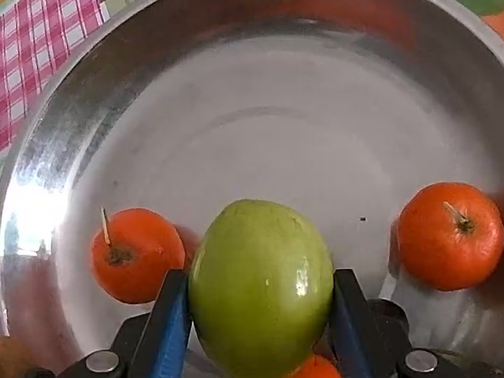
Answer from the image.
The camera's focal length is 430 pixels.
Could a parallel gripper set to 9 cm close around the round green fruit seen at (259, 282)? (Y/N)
Y

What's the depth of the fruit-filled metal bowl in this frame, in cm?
17.6

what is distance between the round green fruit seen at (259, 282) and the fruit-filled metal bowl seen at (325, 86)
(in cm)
10.4

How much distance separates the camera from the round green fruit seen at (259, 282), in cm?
9.7

